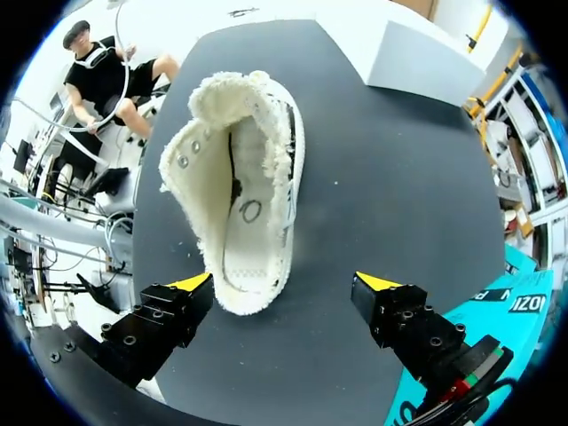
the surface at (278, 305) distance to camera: 0.179 metres
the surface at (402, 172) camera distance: 0.209 metres
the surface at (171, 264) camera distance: 0.192 metres
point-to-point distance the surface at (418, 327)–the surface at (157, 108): 1.888 metres
